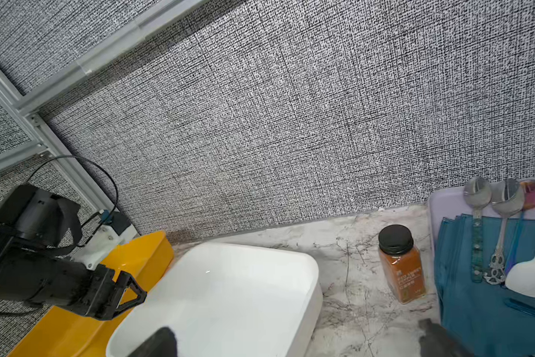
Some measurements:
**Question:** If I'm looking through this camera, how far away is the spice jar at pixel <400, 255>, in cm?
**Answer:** 33.0 cm.

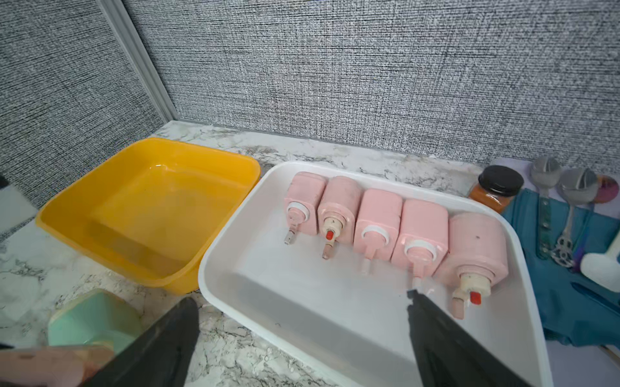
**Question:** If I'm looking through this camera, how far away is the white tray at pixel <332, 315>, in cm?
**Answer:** 28.6 cm.

